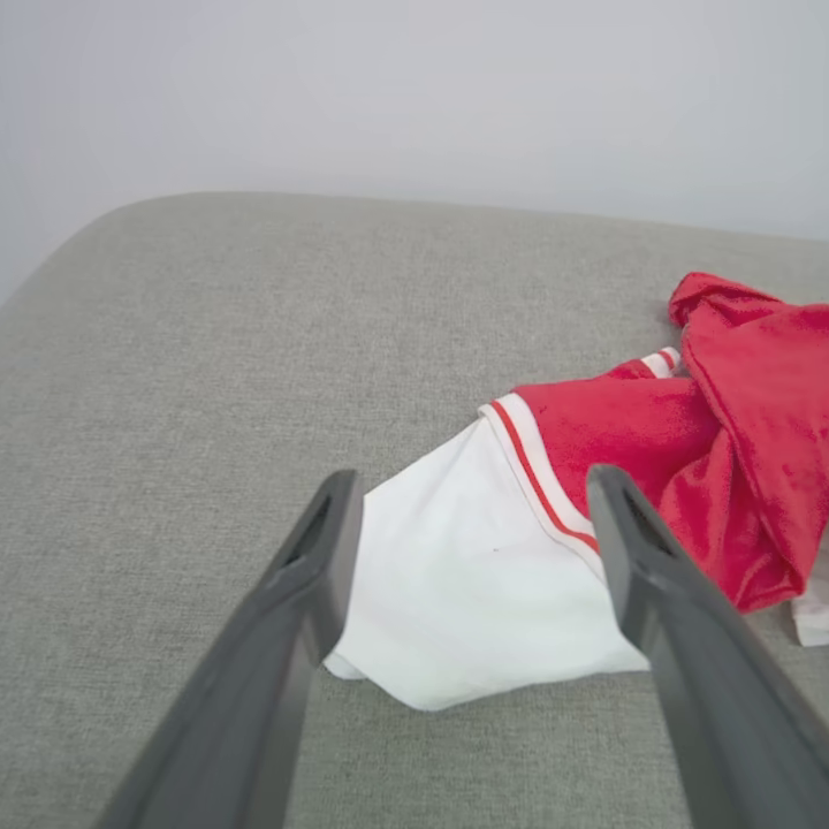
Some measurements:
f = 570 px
Prompt: Give your best guess for how wide the white sleeve is. In mm, please.
Response: roughly 89 mm

